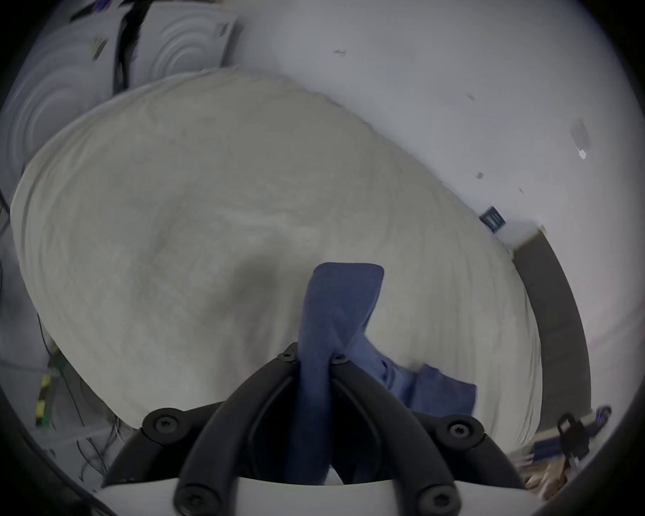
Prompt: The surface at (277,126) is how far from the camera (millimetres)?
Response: 440

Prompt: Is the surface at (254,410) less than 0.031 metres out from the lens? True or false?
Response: false

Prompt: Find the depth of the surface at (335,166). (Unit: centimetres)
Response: 44.3

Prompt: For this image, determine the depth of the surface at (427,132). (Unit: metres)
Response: 0.811

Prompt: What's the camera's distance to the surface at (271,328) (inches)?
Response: 8.5

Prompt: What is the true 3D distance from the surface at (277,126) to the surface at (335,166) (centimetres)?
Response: 18.8

